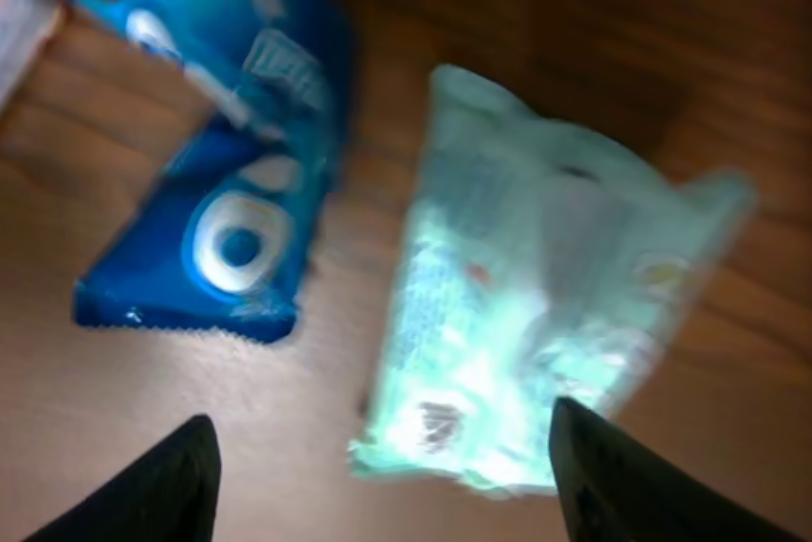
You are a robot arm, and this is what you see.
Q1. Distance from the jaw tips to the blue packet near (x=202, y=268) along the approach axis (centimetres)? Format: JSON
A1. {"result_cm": 3.0}

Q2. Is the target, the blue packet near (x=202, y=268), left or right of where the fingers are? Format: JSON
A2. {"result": "left"}

